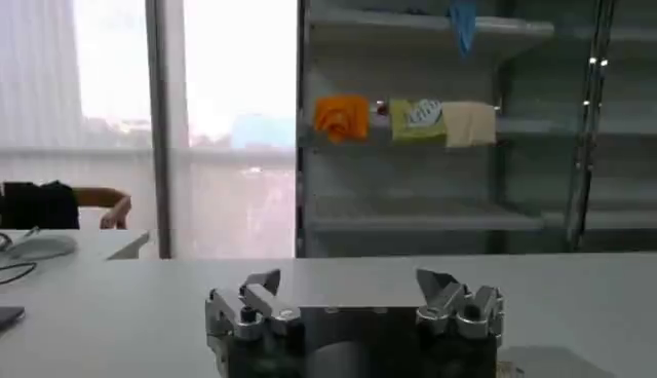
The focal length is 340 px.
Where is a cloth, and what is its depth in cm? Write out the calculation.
Position in the image: (341, 110)
Opposite edges: (314, 119), (368, 119)
Size in pixels = 368 − 314 = 54 px
Physical size ≈ 18.0 cm
Depth = focal length × physical size ÷ size in pixels = 340 × 18.0 ÷ 54 = 113.3 cm
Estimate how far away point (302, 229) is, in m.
1.09
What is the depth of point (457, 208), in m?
1.42
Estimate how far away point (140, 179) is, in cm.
173.3
